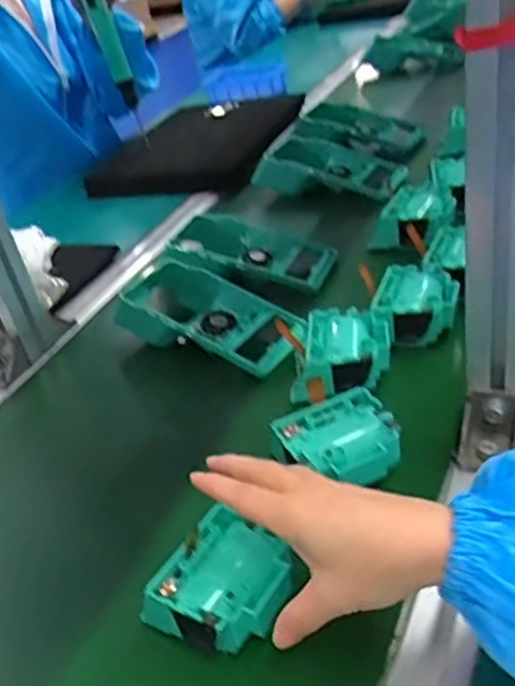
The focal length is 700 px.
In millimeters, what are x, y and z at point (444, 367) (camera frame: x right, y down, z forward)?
(155, 21, 588)

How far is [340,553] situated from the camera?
0.32 meters

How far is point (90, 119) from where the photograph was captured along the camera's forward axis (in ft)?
4.36

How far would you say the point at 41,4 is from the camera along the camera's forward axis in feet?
4.10

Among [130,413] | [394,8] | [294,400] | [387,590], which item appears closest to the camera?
[387,590]

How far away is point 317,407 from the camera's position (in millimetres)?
490

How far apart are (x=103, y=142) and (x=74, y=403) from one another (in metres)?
0.78

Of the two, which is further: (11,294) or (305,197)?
(305,197)

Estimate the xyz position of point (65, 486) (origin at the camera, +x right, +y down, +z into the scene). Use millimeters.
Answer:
(-214, 160, 760)

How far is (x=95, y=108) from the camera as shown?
1.33 meters

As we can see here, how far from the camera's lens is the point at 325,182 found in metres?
0.90

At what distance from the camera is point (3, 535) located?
766mm

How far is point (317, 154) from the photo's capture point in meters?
0.97

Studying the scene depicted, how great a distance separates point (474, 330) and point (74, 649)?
0.62 meters

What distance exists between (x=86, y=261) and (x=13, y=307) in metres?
0.20

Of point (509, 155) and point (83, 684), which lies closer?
point (509, 155)

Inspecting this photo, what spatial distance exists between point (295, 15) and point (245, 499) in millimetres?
1964

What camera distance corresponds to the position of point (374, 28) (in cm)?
180.4

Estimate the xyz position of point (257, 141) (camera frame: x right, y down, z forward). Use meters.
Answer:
(-0.002, -0.356, 1.244)

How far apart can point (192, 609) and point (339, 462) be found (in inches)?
5.50

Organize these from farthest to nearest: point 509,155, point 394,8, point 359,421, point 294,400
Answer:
point 394,8 → point 294,400 → point 359,421 → point 509,155

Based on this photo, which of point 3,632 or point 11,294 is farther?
point 3,632

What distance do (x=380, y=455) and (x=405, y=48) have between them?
117.2 cm
